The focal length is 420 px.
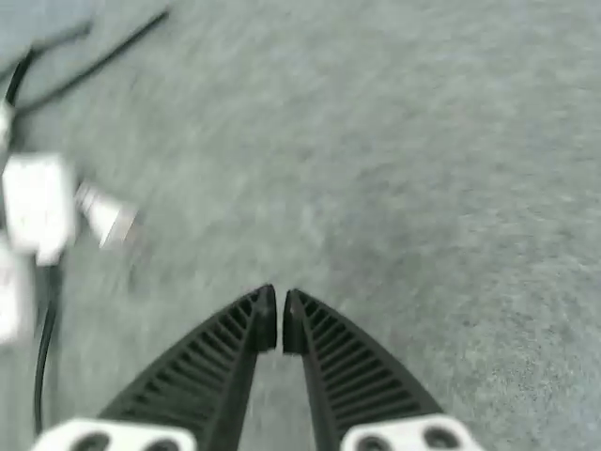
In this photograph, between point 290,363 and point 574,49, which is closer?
point 290,363

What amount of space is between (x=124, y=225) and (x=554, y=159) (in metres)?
0.309

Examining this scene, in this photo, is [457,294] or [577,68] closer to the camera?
[457,294]

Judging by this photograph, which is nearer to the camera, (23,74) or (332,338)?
(332,338)

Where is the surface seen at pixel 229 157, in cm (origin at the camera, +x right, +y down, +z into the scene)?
(-5.4, -4.6, 28.5)

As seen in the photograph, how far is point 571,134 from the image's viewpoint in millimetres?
331

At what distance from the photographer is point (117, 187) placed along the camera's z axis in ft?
0.880

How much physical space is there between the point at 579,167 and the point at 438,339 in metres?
0.178

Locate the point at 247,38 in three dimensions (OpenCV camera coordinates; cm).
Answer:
(-4.5, -13.8, 31.1)

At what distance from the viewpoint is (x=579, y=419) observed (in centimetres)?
27.6

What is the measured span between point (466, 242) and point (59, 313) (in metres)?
0.261

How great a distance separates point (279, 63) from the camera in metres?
0.310

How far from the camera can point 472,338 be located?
0.279m

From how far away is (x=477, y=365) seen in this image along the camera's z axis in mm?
275

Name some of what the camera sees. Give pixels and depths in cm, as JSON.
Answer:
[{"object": "socket", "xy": [38, 202], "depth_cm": 23.6}]

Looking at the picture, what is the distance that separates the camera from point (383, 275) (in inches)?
11.04

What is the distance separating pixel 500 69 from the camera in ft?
1.105
